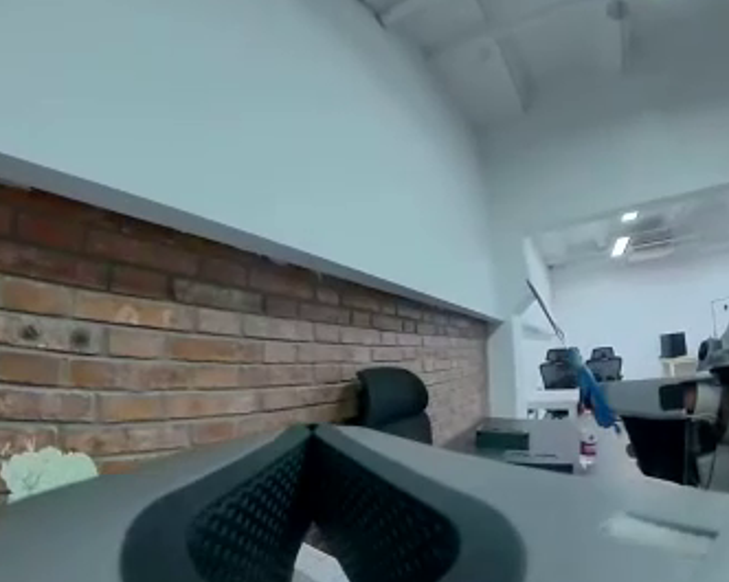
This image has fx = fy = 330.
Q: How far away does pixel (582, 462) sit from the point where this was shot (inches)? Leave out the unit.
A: 44.8
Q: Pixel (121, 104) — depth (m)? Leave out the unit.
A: 0.394
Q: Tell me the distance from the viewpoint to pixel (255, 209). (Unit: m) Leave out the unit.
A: 0.621
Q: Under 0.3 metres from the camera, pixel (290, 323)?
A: No.
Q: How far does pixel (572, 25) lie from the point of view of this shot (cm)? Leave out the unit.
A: 186.4
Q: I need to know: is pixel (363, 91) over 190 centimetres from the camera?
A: No.
